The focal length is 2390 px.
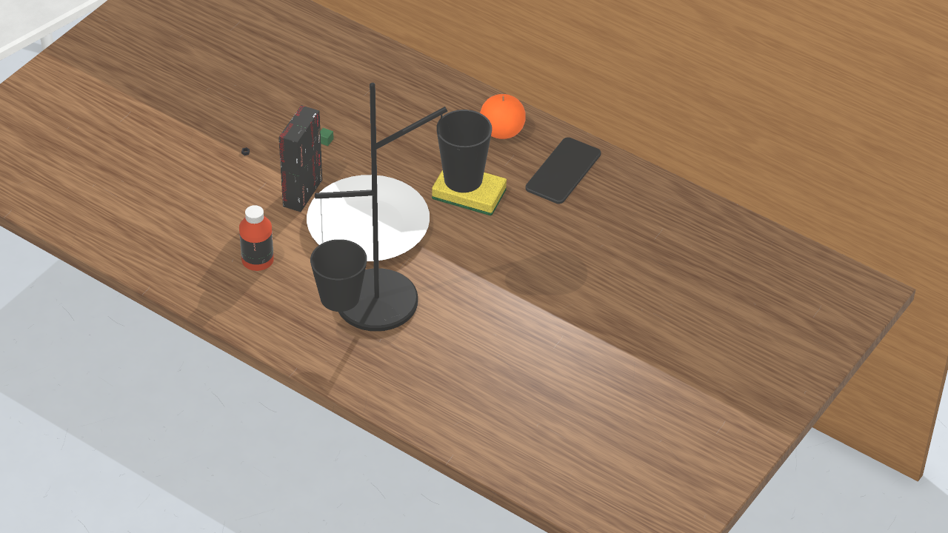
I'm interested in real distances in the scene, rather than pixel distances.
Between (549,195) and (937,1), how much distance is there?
0.733m

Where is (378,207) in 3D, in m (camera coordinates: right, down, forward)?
(-0.163, -0.101, 4.090)

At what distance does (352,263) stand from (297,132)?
11.56 inches

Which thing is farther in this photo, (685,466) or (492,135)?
(492,135)

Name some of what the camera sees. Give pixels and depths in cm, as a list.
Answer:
- cube (326,136): 418.7 cm
- plate (355,216): 407.4 cm

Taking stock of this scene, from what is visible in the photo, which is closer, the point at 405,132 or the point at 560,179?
the point at 405,132

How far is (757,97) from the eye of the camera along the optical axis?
13.946 ft

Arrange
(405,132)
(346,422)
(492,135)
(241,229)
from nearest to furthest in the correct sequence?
(405,132) < (241,229) < (492,135) < (346,422)

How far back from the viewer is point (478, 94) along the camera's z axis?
4.302 m

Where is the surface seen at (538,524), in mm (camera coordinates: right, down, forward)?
(99, 394, 3649)

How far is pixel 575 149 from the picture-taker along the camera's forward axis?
4.192 metres

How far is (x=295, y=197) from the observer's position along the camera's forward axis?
406.3cm

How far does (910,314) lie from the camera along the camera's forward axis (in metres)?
4.353

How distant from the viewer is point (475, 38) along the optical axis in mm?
4611

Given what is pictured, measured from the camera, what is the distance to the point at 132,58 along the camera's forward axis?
4356 millimetres

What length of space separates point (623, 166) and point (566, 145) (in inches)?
4.24

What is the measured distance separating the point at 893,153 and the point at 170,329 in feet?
5.138

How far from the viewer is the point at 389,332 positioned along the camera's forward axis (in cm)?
389.5
